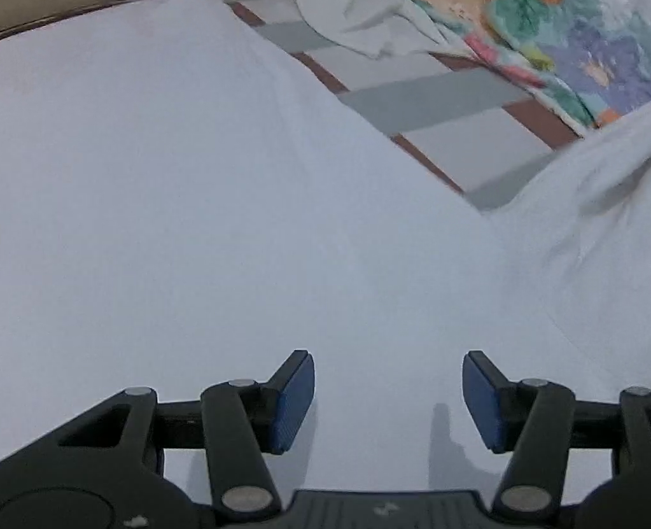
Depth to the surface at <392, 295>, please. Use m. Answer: Roughly 0.245 m.
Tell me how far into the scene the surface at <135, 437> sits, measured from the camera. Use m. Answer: Roughly 0.078 m.
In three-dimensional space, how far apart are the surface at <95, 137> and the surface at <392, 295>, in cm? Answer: Roughly 22.1 cm.
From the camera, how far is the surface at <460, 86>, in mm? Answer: Roughly 423 mm.
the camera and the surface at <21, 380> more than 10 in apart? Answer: No.
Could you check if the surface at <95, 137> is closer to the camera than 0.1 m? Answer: No.
